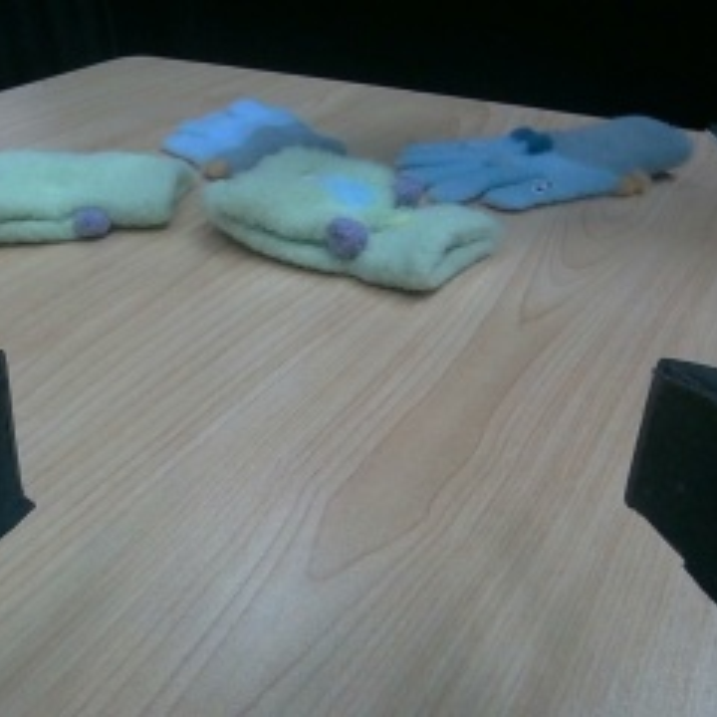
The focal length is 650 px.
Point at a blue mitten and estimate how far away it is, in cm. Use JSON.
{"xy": [243, 132], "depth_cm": 37.4}
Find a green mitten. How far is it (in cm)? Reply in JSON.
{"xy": [22, 198], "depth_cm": 29.3}
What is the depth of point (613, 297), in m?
0.24
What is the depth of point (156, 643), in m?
0.14
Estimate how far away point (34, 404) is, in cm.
20.5
